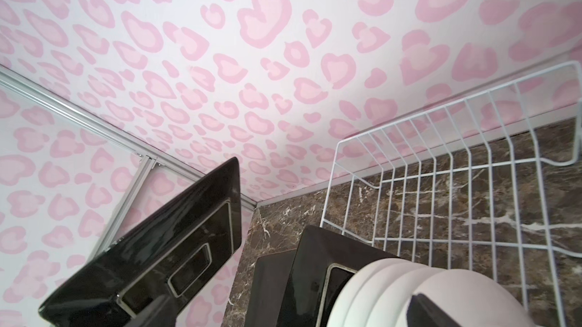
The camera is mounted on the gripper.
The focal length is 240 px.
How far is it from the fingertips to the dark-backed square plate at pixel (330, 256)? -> 20.3cm
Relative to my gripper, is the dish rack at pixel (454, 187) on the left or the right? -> right
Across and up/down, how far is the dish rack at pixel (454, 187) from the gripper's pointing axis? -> right by 27.5cm, then down by 11.4cm
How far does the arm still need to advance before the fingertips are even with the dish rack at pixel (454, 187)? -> 28.9cm
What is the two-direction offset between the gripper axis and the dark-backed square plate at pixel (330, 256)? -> right by 4.8cm, then down by 12.5cm
